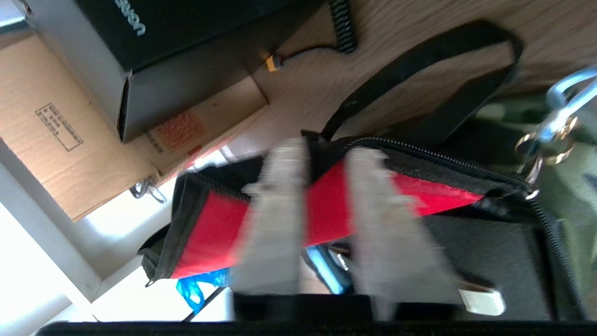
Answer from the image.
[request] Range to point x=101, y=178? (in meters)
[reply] 0.430 m.
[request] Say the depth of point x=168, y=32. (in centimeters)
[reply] 23.5 cm.
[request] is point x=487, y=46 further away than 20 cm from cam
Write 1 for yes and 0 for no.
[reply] 1
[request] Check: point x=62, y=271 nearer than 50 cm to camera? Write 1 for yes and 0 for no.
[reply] 0
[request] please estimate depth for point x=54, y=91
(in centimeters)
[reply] 41.4 cm.
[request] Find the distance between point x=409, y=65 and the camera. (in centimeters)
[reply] 32.9 cm.
